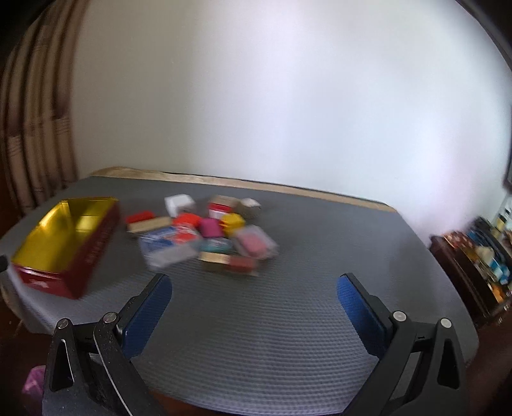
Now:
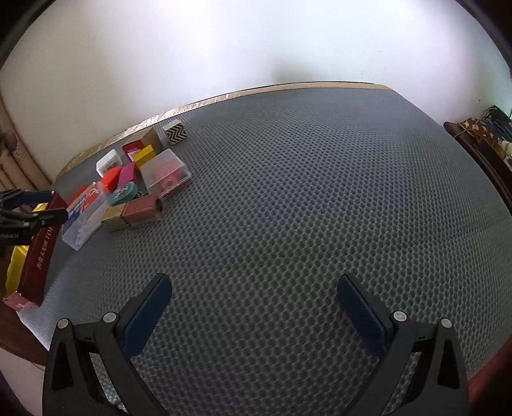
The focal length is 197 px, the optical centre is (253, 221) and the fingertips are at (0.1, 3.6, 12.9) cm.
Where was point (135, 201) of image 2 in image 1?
[237, 258]
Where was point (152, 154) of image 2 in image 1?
[242, 223]
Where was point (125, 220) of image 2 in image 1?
[223, 267]
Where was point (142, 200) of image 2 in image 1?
[245, 259]
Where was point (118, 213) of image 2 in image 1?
[222, 261]
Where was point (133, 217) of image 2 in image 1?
[234, 268]
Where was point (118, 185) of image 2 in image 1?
[206, 234]
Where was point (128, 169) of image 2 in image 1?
[214, 224]
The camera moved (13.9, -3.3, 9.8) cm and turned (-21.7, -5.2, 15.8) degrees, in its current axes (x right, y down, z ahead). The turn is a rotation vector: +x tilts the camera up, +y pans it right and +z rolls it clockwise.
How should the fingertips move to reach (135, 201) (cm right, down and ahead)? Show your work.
Match in image 1: (237, 258)
Lens distortion: too large to triangulate
Depth by eye ≈ 19.1 cm
Right of the camera ≈ -13.2 cm
Down from the camera ≈ -2.2 cm
From the fingertips = (right, down, depth) − fingertips = (-13.2, -2.2, 19.1) − (0.1, 3.6, 12.9) = (-13.3, -5.8, 6.2) cm
Between the fingers? no
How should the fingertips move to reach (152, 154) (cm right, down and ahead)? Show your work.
Match in image 1: (242, 223)
Lens distortion: too large to triangulate
Depth by eye ≈ 24.6 cm
Right of the camera ≈ -14.7 cm
Down from the camera ≈ -9.8 cm
From the fingertips = (right, down, depth) − fingertips = (-14.7, -9.8, 24.6) − (0.1, 3.6, 12.9) = (-14.8, -13.4, 11.7) cm
Between the fingers? no
